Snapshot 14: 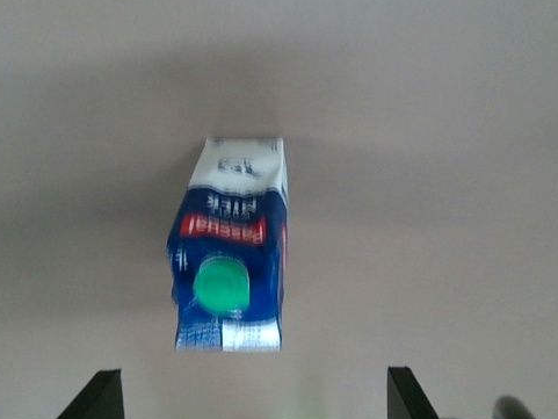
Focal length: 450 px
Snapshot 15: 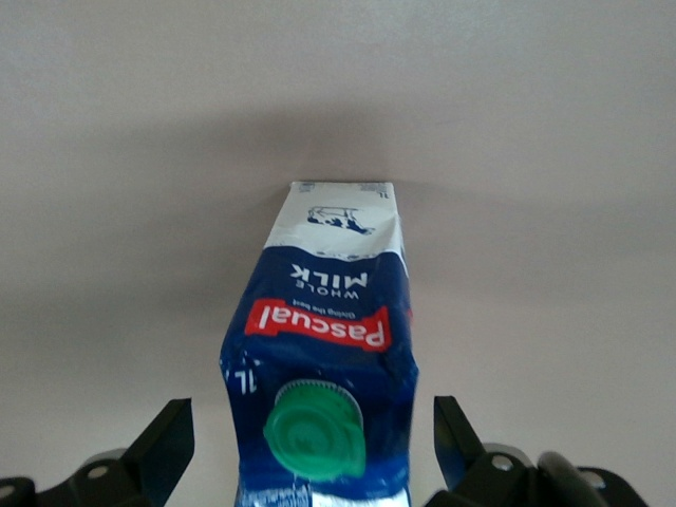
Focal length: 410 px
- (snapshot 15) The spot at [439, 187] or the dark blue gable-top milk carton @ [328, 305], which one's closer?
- Measured from the camera, the closer of the dark blue gable-top milk carton @ [328, 305] and the spot at [439, 187] is the dark blue gable-top milk carton @ [328, 305].
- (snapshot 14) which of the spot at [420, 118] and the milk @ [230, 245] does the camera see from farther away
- Of the pair the spot at [420, 118] and the milk @ [230, 245], the one farther out is the spot at [420, 118].
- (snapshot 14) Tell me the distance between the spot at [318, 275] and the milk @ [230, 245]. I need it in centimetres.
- distance from the spot at [318, 275] to the milk @ [230, 245] is roughly 24.5 cm
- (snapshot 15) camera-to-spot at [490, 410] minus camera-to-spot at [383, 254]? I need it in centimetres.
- Behind the spot at [383, 254], at a greater camera distance, sits the spot at [490, 410], by 18.9 cm.
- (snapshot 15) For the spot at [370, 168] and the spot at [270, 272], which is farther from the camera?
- Seen from the camera, of the spot at [370, 168] and the spot at [270, 272] the further one is the spot at [370, 168].
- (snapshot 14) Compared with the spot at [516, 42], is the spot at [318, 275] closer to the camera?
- Nope
